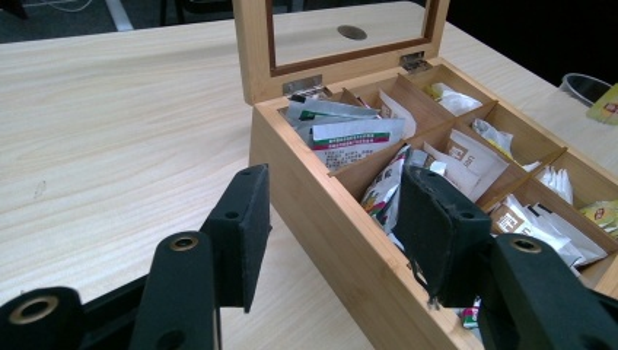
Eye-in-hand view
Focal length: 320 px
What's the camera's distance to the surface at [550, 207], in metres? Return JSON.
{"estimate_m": 0.226}
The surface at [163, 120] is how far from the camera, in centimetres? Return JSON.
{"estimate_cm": 30.5}
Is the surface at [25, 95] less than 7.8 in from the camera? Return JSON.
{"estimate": false}
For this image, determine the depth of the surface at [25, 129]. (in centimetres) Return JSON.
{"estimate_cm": 26.8}
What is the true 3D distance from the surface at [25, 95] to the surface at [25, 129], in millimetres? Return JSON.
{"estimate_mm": 49}
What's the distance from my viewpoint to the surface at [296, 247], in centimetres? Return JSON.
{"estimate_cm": 24.4}
